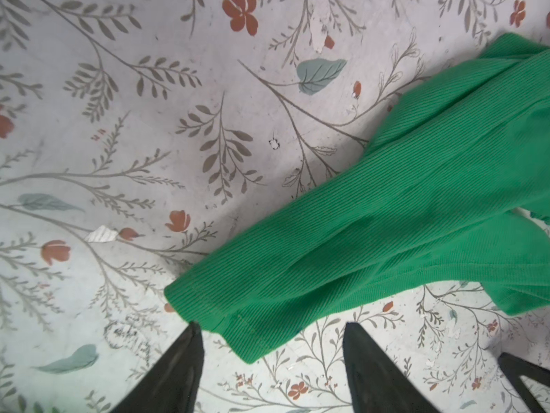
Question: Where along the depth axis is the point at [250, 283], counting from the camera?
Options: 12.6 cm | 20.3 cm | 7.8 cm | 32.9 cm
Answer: 12.6 cm

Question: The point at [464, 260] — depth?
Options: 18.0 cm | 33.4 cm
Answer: 18.0 cm

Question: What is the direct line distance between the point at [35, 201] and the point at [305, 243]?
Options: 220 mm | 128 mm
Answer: 128 mm

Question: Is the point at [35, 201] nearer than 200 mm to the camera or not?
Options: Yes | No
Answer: Yes

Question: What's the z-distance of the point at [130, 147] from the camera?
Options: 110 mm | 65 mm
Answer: 110 mm

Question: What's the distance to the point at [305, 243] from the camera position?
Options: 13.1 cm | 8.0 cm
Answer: 13.1 cm

